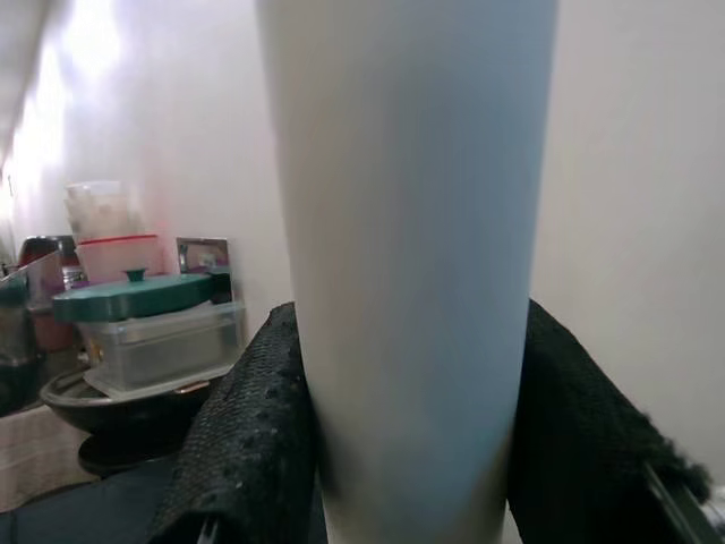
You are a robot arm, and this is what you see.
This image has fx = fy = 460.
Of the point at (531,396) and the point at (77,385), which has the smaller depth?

point at (531,396)

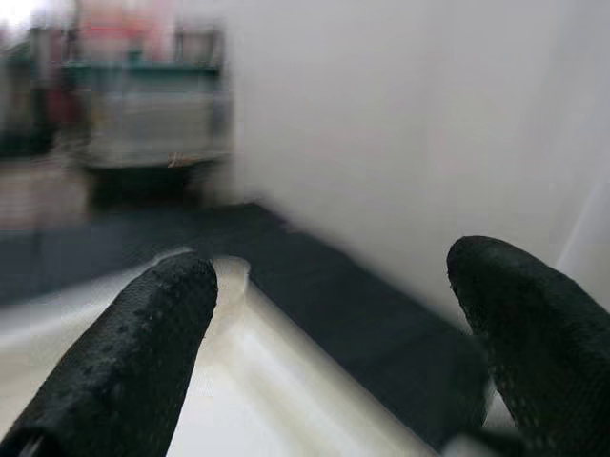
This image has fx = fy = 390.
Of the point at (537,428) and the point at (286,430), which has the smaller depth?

point at (537,428)

